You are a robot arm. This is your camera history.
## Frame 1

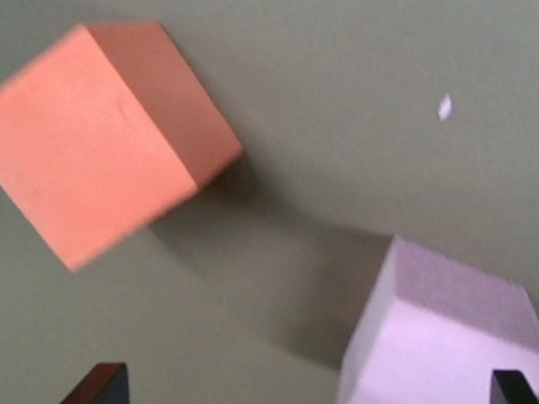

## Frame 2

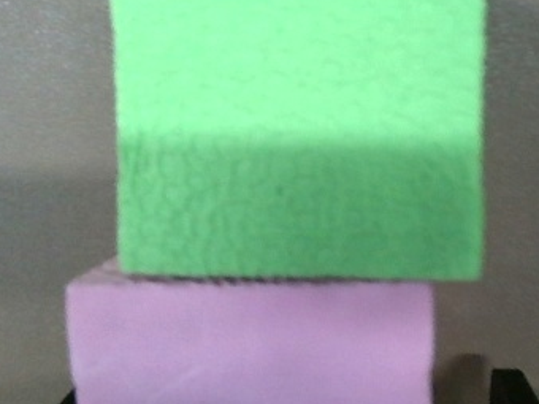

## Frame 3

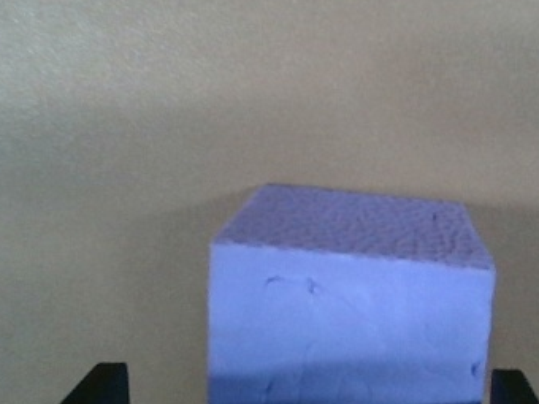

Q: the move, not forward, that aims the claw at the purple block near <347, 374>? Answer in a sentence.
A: The end effector points straight at the purple block near <347, 374> after shifting 1.0 cm right and 2.3 cm up.
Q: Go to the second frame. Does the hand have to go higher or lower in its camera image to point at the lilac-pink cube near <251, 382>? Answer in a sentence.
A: For the fingers to point right at the lilac-pink cube near <251, 382>, the wrist-cam view says move up.
